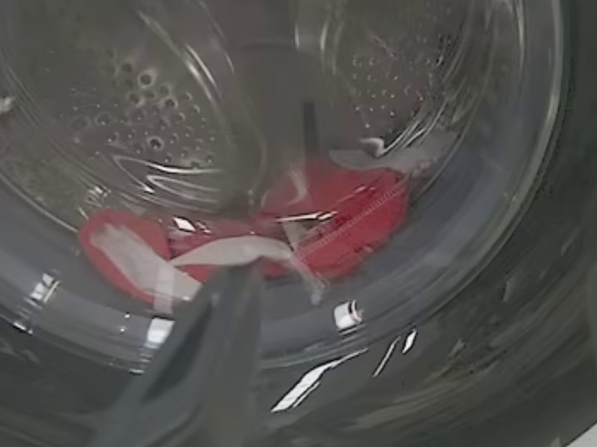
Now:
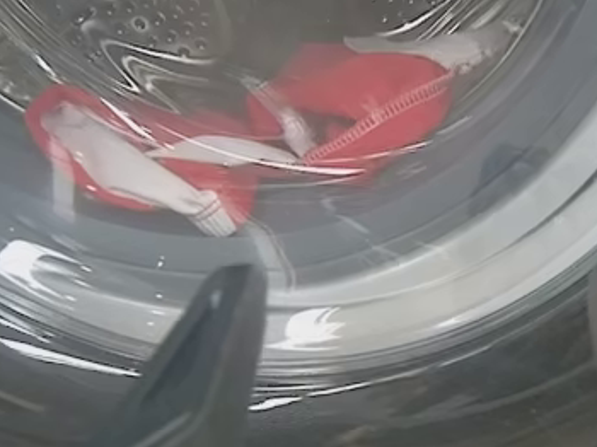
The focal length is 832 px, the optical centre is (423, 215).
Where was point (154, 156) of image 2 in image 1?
[178, 263]
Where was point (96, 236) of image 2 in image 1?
[136, 327]
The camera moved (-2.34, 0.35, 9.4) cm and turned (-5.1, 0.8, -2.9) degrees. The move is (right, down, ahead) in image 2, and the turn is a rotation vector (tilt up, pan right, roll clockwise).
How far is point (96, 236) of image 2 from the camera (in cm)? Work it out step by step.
Same point in image 1: (136, 327)
Lens distortion: small
Without the rotation = (136, 327) rotated by (5.1, -0.8, 2.9) degrees = (122, 238)
Parallax in x = 122 - 96 = 26 px
Pixels from centre = 122 - 423 = -301 px
Depth = (focal length * move right - pixels from centre * move ahead) / parallax = (832 * (-2.34) - (-301) * 9.4) / 26 = (-1946.88 - (-2829.4)) / 26 = 882.52 / 26 = 33.9 cm
